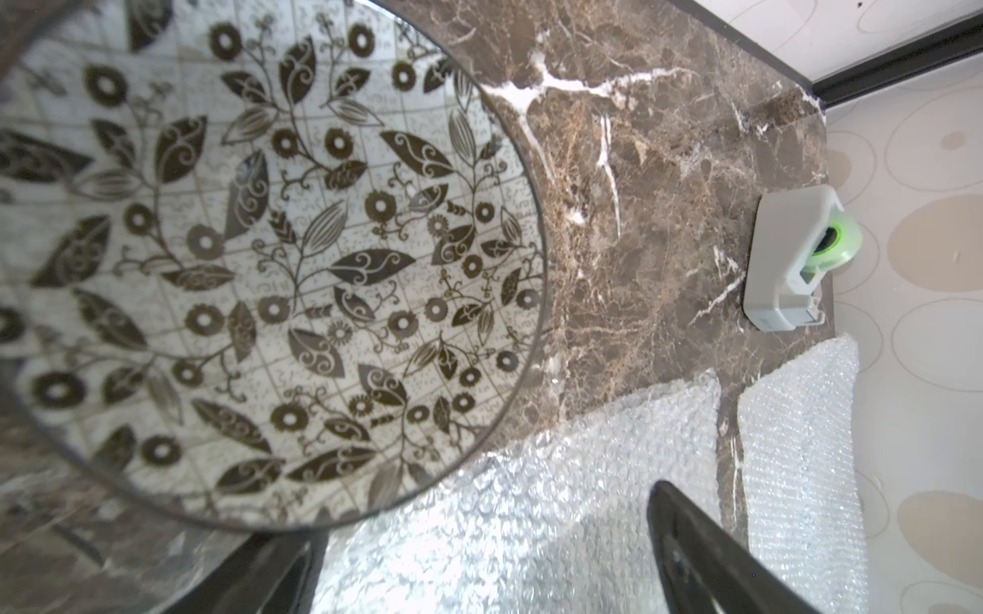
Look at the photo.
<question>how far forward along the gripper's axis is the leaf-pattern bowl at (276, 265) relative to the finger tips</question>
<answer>About 0.046 metres.</answer>
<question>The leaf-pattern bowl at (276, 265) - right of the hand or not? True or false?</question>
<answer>false</answer>
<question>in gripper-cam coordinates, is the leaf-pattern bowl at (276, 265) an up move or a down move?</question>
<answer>Up, in its own frame.</answer>
